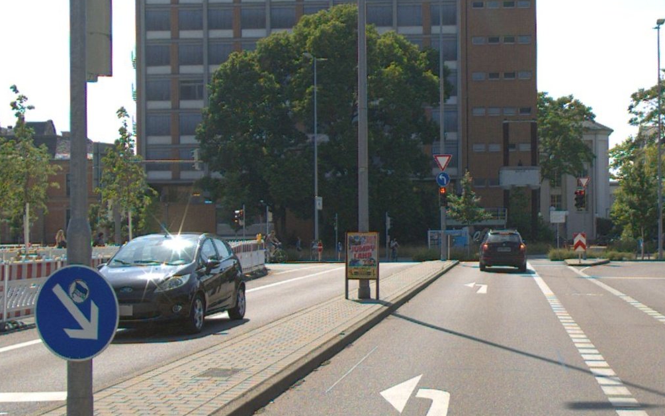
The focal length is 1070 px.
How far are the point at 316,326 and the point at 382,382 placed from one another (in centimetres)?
448

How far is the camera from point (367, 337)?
1501 cm

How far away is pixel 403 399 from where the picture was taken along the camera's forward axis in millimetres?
9551

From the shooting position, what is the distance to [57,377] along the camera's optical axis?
11.3 meters

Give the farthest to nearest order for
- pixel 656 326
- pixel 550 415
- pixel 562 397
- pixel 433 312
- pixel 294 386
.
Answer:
pixel 433 312
pixel 656 326
pixel 294 386
pixel 562 397
pixel 550 415

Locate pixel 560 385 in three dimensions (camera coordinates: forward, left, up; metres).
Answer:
(10.44, -2.25, -1.67)

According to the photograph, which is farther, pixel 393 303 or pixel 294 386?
pixel 393 303

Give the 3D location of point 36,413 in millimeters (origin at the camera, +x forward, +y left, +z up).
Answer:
(9058, 2441, -1622)

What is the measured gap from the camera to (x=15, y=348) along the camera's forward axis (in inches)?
584

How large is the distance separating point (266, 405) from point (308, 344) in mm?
3663

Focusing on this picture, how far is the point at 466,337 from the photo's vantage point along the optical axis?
15084 millimetres

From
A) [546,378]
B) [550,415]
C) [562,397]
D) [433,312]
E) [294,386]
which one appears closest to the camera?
[550,415]

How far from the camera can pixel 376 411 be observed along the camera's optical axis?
8949 mm

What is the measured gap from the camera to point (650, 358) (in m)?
12.6

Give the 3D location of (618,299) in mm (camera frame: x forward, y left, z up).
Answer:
(23855, -6502, -1972)

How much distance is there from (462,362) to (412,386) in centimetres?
193

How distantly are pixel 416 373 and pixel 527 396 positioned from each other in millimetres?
1736

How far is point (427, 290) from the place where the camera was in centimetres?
2624

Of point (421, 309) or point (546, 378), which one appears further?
point (421, 309)

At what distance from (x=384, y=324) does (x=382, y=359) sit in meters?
4.58

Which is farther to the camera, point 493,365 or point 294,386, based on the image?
point 493,365

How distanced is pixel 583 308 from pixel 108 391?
13.8 meters

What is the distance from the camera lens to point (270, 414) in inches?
347
